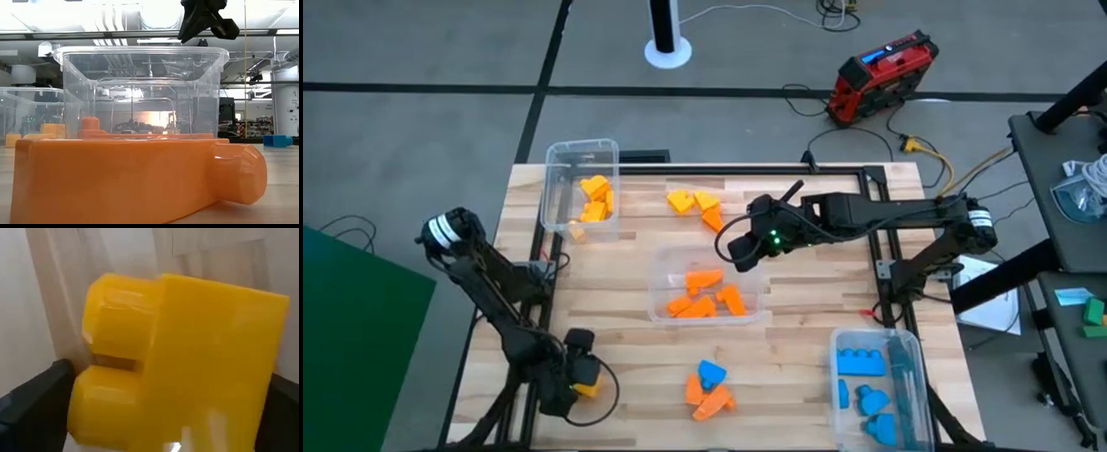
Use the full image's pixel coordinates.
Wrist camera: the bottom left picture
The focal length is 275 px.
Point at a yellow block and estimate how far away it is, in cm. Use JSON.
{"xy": [196, 362], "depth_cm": 7.5}
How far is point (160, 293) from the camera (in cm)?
7.5
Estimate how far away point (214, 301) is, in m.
0.072
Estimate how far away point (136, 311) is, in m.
0.076
